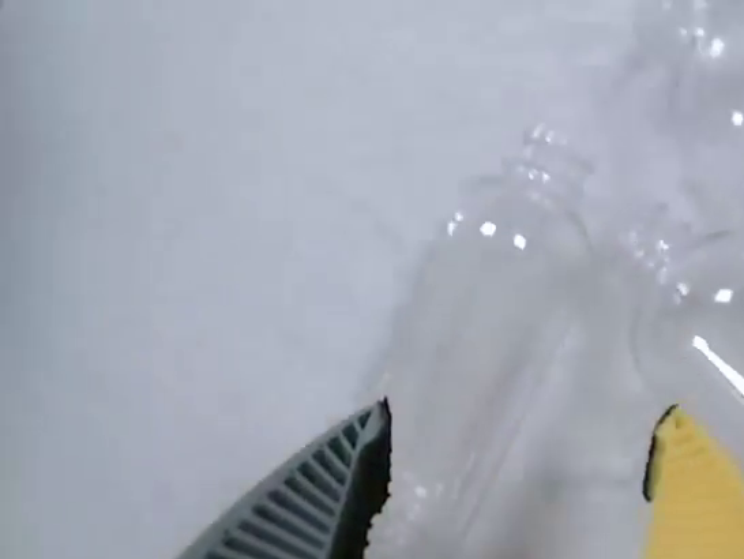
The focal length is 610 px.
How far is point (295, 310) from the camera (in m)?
0.19
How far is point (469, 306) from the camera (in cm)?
17.5
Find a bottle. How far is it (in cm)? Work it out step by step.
Location: (485, 316)
Endpoints: (397, 321), (536, 390)
Size in the image = √((536 − 397)² + (390 − 321)²) = 155 px
Physical size ≈ 4.4 cm
Depth = focal length × physical size ÷ size in the image = 610 × 4.4 ÷ 155 = 17.3 cm
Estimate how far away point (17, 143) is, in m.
0.22
